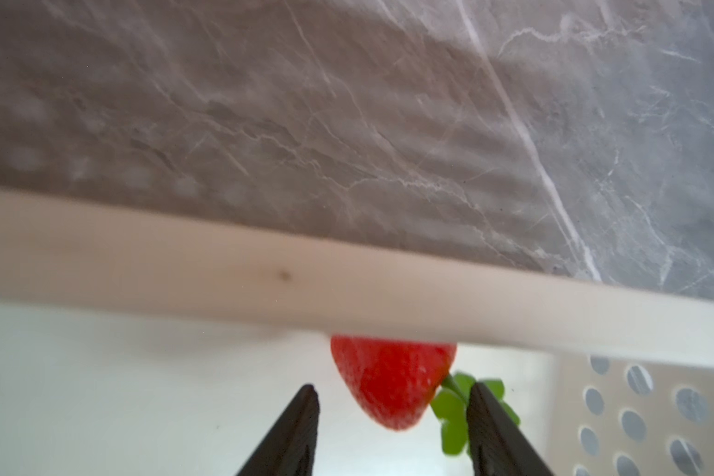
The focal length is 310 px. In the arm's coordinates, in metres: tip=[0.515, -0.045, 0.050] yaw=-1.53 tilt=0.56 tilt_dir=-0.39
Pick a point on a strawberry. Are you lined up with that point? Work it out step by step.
Strawberry: pixel (394, 380)
Going straight down, the gripper lands at: (397, 400)
Offset right in the image ≈ -0.001 m
Offset up in the image ≈ 0.006 m
Image right, in the arm's axes = (cos(yaw), sin(yaw)) = (cos(-1.53), sin(-1.53)) = (0.041, -0.999)
Image up, in the arm's axes = (-sin(yaw), cos(yaw)) = (0.999, 0.041)
Move = offset right * image right + offset up * image up = -0.001 * (0.041, -0.999) + 0.006 * (0.999, 0.041) = (0.006, 0.001) m
Goal = tip + move = (0.515, -0.045) + (0.006, 0.001) = (0.521, -0.044) m
Length of the move = sqrt(0.006^2 + 0.001^2) = 0.006 m
Lined up (within 0.02 m)? 0.006 < 0.02, so yes
